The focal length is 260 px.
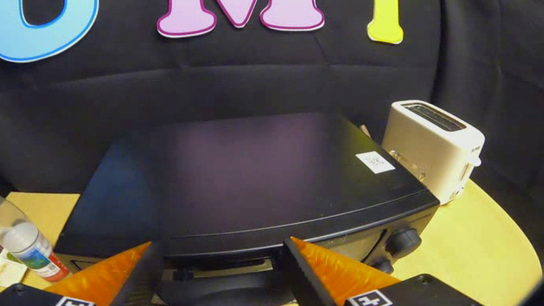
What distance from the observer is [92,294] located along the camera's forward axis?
0.231 feet

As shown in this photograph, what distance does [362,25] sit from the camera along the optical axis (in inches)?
23.17

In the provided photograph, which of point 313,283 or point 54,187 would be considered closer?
point 313,283

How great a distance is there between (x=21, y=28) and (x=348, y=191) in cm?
67.5

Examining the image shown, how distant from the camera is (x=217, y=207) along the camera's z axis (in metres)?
0.192

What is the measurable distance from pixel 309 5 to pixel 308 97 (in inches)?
10.62

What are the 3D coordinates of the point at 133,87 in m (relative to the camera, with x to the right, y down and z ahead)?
(-0.291, -0.156, 0.468)

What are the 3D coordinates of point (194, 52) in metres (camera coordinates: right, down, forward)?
(-0.157, -0.240, 0.479)

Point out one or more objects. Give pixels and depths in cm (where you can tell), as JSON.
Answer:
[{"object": "toaster oven", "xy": [247, 181], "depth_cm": 22.4}, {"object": "white toaster", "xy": [432, 148], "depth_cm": 45.2}, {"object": "knob", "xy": [405, 239], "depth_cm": 19.4}, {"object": "clear water bottle", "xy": [17, 233]}]

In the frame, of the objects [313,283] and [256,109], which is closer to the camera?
[313,283]

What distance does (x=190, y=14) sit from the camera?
16.83 inches

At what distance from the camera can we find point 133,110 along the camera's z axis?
49.4cm

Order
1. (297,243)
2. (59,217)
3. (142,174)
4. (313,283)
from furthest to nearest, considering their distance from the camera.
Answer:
(59,217), (142,174), (297,243), (313,283)

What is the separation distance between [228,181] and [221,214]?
0.045 metres

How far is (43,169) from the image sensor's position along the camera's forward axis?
0.469 meters

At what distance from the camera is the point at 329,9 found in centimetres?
53.5

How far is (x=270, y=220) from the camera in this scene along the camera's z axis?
183 mm

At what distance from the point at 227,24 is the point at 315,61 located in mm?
245
